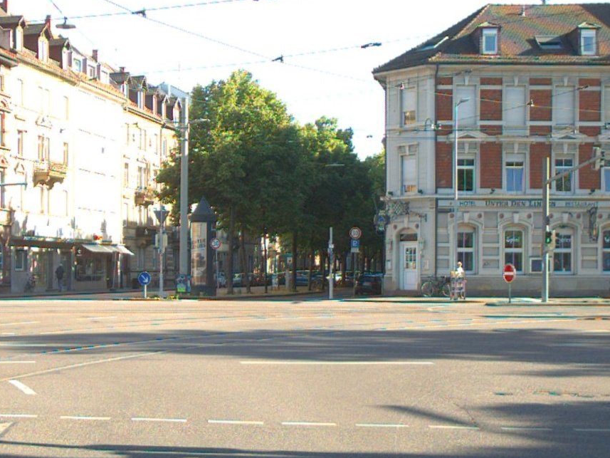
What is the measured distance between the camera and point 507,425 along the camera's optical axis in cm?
1104

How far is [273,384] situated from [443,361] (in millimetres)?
4416

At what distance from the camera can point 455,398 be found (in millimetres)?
13012

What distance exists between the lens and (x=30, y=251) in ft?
256

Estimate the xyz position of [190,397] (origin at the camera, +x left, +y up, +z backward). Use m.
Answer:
(1.25, -1.75, -12.44)

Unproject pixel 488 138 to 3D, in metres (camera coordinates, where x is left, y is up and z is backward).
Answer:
(-9.19, 4.33, -59.21)

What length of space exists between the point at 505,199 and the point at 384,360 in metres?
42.7

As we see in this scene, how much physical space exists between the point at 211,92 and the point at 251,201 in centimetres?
723

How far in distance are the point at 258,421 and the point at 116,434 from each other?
167 centimetres

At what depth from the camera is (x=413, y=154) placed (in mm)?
59864

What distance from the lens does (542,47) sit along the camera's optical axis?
199ft

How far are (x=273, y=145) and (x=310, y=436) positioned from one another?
58835mm

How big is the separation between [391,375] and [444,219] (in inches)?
1736

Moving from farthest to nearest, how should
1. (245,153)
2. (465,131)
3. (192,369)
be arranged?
(245,153) > (465,131) > (192,369)

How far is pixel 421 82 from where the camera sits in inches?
2338

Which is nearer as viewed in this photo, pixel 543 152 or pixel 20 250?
pixel 543 152

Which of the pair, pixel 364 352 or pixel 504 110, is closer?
pixel 364 352

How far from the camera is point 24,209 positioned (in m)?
77.2

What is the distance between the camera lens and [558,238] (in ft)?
196

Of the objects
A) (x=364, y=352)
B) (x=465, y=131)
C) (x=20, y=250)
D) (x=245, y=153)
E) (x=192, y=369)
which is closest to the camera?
(x=192, y=369)

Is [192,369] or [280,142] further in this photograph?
[280,142]

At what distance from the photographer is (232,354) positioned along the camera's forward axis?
1803 cm

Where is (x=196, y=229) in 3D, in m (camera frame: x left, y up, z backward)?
(6.15, -0.04, -64.96)
